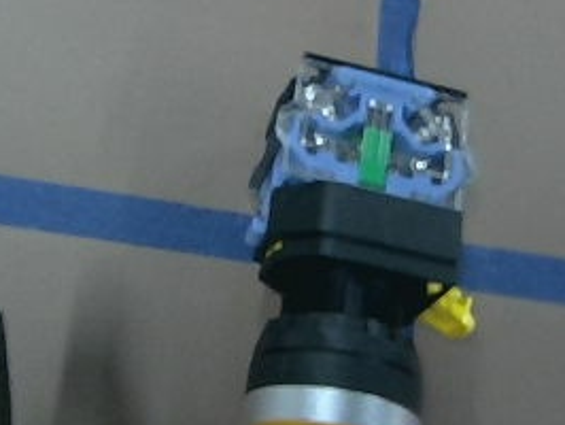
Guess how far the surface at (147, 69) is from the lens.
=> ~20.7 cm.
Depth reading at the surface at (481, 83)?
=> ~22.2 cm.
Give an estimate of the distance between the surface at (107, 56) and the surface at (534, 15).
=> ~10.0 cm.
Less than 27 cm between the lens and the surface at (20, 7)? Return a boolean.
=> True
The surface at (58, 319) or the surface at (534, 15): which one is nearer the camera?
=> The surface at (58, 319).
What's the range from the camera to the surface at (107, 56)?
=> ~20.6 cm.
